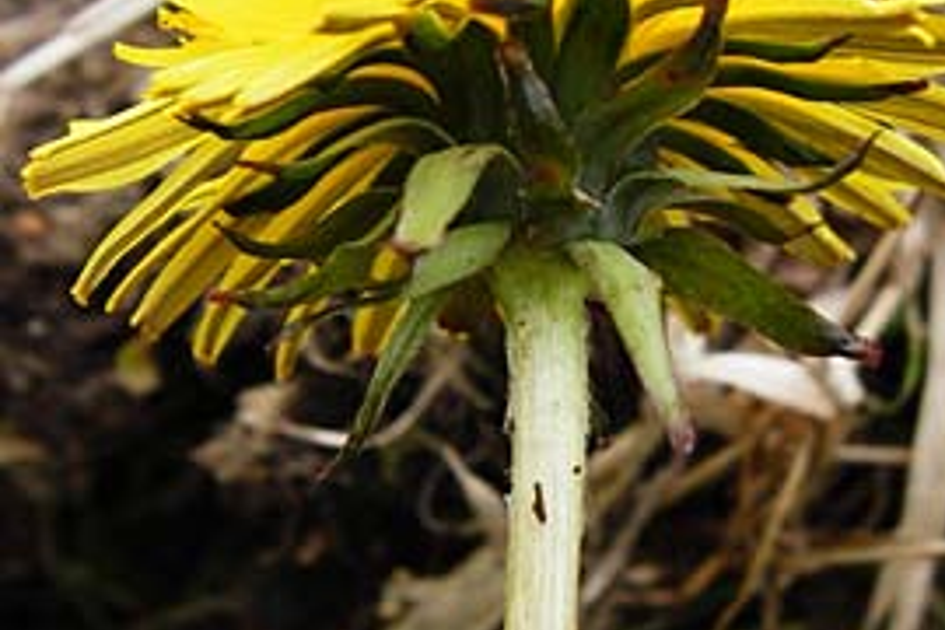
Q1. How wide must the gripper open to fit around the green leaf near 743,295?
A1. About 0.2 centimeters

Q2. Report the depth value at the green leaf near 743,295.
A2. About 12.7 centimeters

